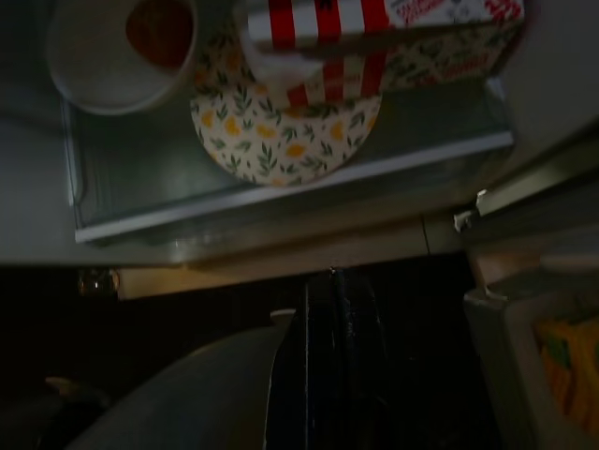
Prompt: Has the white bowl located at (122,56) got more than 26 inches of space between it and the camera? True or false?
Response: false

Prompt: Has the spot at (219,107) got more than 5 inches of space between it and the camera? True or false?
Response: true

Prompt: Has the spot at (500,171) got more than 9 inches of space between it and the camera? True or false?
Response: true

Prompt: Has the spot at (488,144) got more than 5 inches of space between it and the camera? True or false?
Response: true

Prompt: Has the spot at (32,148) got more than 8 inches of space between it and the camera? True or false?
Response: true

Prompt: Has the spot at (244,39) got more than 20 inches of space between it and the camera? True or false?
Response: false

